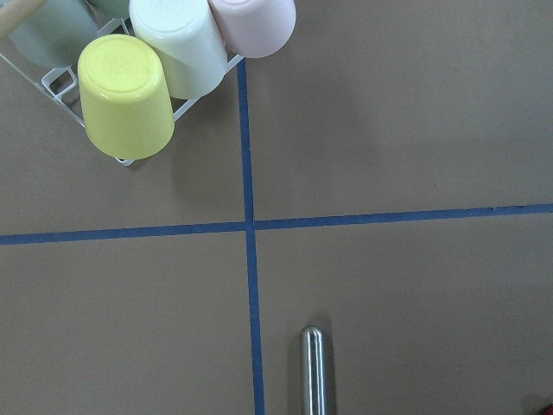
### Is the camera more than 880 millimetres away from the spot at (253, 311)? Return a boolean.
false

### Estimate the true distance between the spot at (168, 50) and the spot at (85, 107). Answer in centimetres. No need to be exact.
8 centimetres

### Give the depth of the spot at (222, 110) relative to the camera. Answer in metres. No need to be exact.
0.44 metres

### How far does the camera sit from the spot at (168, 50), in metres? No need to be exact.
0.30 metres

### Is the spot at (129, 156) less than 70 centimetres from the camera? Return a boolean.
true

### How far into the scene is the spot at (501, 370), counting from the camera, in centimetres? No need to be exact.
41 centimetres

